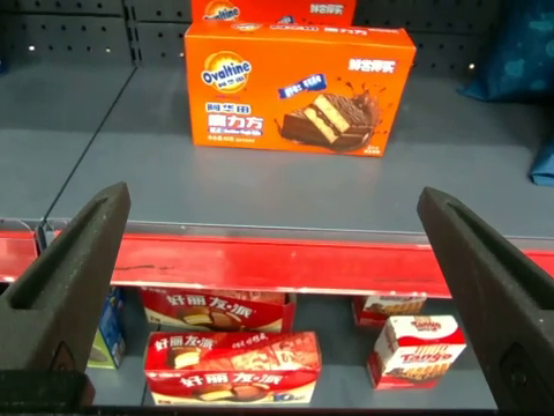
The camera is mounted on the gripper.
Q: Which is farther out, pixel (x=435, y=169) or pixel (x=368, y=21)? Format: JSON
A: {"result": "pixel (x=368, y=21)"}
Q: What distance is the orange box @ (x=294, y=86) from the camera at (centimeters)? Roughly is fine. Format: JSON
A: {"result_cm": 32}
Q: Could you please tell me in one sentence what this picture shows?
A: It shows packaged snacks on two dark grey store-style shelves, with an orange Ovaltine box on the upper shelf and red and white boxes on the lower one, seen between two dark gripper fingers.
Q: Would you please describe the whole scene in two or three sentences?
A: Two dark grey shelves hold packaged snacks, with a red strip running along the front edge of the upper shelf and a perforated panel behind it. An orange Ovaltine box stands on the upper shelf with another box behind it, while red snack packages and smaller red and white boxes sit on the lower shelf. Blue items are partly visible at the right edge, and two dark gripper fingers reach in from the left and right.
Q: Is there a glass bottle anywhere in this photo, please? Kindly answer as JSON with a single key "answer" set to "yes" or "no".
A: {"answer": "no"}
